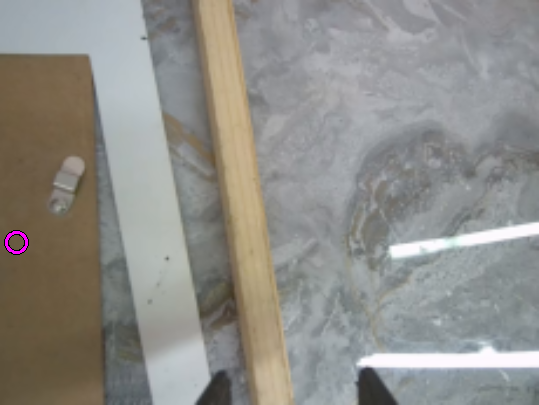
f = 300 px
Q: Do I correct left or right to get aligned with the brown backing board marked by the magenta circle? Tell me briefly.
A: I'd say left.
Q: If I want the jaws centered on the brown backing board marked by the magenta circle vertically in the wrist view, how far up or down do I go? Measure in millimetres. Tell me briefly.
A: Looks like 27 mm up.
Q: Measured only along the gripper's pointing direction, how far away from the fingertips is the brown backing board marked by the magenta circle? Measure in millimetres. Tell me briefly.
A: Close to 39 mm.
